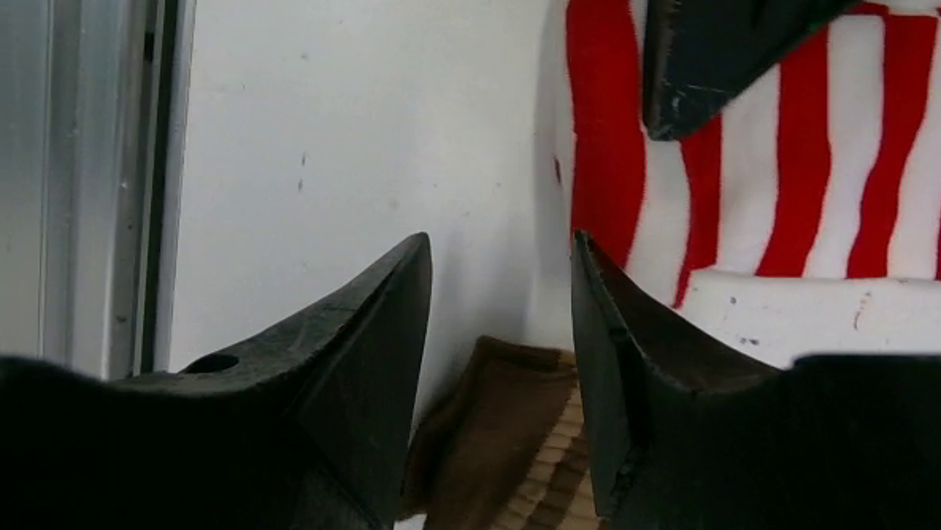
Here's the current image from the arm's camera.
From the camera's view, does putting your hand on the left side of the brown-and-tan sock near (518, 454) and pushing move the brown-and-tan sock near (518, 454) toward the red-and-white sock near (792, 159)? yes
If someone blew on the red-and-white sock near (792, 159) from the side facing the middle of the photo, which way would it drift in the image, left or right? right
